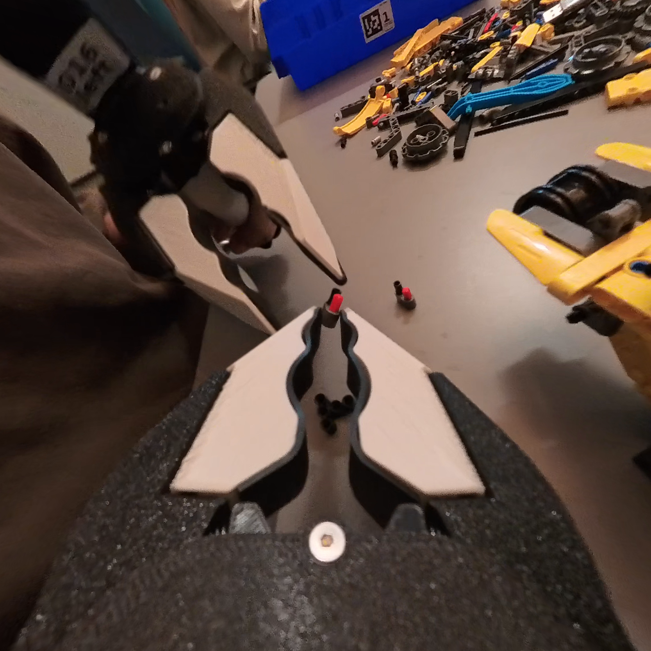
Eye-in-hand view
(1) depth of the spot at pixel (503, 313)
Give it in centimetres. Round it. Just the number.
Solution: 18
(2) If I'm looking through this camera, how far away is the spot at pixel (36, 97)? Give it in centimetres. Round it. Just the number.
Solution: 242
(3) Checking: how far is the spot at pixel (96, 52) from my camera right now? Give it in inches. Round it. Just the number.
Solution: 6
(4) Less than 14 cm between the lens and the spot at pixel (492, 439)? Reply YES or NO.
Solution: YES
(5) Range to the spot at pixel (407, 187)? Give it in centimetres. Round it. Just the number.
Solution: 27
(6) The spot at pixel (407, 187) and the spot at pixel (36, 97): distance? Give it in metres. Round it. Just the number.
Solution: 3.39
